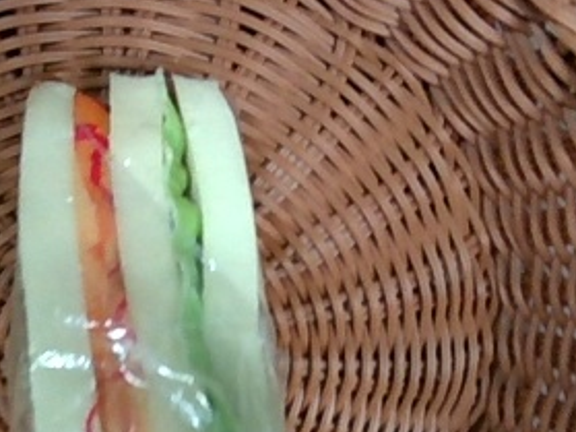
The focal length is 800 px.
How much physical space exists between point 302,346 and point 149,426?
0.079m

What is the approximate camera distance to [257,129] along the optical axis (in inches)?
8.33

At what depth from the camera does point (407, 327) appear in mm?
230

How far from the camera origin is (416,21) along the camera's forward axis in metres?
0.201

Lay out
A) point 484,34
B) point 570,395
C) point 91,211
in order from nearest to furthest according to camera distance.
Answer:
point 91,211 → point 484,34 → point 570,395

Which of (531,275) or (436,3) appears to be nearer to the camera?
(436,3)

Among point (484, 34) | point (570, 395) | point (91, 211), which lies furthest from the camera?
point (570, 395)

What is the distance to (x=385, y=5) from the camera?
0.201m

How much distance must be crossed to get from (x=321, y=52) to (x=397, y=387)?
0.321 feet

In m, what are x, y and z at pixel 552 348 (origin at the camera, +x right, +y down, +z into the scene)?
(0.072, 0.036, 0.224)

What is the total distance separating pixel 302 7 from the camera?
20.6 cm

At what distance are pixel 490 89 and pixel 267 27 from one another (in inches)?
2.26

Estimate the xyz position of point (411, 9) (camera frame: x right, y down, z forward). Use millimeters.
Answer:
(29, -50, 199)

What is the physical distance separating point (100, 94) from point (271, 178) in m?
0.050

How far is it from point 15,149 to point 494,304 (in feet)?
0.453

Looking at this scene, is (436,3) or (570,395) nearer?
(436,3)

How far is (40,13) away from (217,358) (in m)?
0.098

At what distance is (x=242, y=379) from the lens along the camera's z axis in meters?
0.163

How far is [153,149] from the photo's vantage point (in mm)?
171

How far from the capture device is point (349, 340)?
9.01 inches

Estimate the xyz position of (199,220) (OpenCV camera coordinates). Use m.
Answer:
(-0.019, 0.001, 0.170)

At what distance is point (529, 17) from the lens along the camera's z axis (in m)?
0.186
